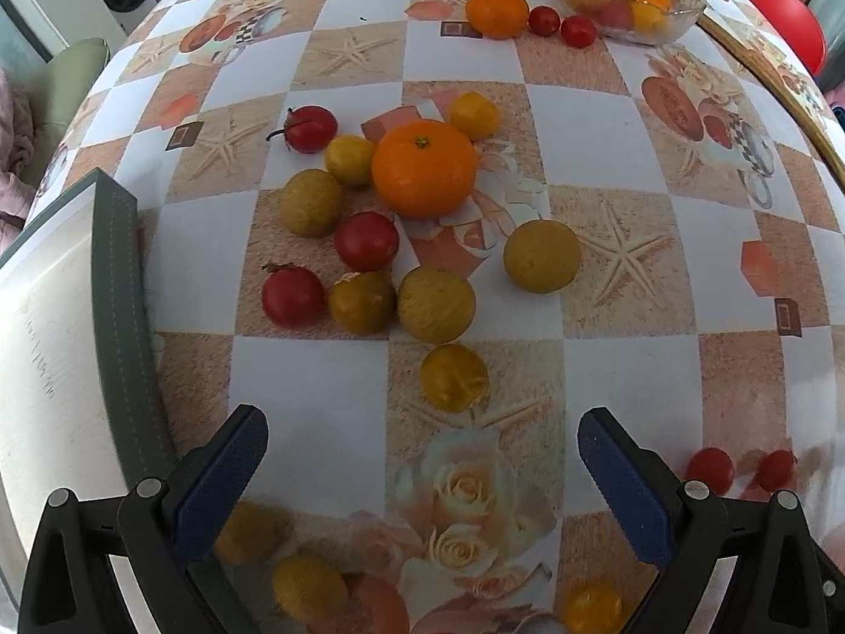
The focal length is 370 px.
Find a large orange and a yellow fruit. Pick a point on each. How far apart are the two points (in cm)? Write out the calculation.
Large orange: pixel (424, 167), depth ≈ 12.0 cm
Yellow fruit: pixel (455, 376), depth ≈ 11.1 cm
Difference in the image plane ≈ 6.8 cm
Depth difference = 12.0 - 11.1 = 0.9 cm
Total distance = √(difference in the image plane² + depth difference²) = √(6.8² + 0.9²) = 6.9 cm
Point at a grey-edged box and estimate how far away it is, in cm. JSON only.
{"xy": [114, 263], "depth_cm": 11.8}
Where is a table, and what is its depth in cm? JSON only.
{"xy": [320, 420], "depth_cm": 12.5}
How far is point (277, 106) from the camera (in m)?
0.169
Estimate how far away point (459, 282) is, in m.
0.116
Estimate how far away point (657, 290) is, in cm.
13.1
